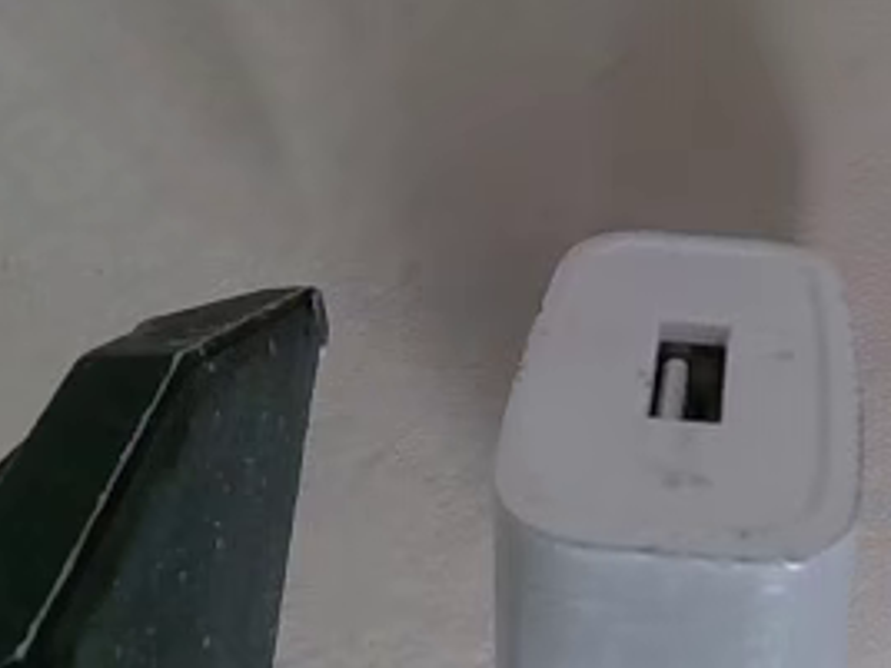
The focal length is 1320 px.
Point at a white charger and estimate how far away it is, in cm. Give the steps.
Position in the image: (676, 503)
Edges: (498, 577), (846, 608)
Size in pixels = sqrt((846 - 498)^2 + (608 - 577)^2) = 349 px
Physical size: about 2.1 cm
Depth = focal length * physical size / size in pixels = 1320 * 2.1 / 349 = 7.9 cm
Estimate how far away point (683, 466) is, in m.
0.080
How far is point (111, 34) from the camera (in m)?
0.108
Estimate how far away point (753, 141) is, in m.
0.105
